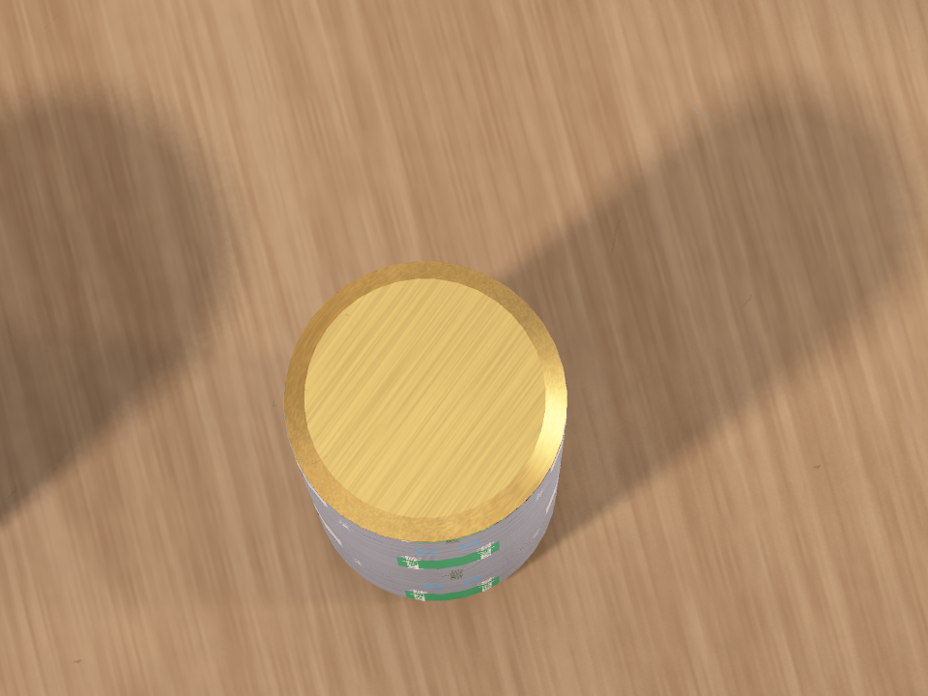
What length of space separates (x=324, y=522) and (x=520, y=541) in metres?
0.041

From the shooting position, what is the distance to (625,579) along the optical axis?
0.854m

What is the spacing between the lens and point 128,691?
0.851 metres

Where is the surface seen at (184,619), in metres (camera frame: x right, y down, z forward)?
(-0.061, 0.059, 0.853)

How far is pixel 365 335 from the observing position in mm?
727

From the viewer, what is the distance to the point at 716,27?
2.862ft

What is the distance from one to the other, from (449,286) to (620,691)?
0.154m

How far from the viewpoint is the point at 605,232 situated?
34.07 inches

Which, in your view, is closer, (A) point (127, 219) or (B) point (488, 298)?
(B) point (488, 298)

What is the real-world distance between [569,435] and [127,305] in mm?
102

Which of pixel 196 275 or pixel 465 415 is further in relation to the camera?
pixel 196 275

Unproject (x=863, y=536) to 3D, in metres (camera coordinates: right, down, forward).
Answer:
(0.088, 0.041, 0.855)

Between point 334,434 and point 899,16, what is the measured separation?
212mm

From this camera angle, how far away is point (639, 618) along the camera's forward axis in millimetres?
852

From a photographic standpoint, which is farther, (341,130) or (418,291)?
(341,130)

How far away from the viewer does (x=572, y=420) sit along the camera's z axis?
85.9 centimetres

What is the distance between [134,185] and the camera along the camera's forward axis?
0.868 metres
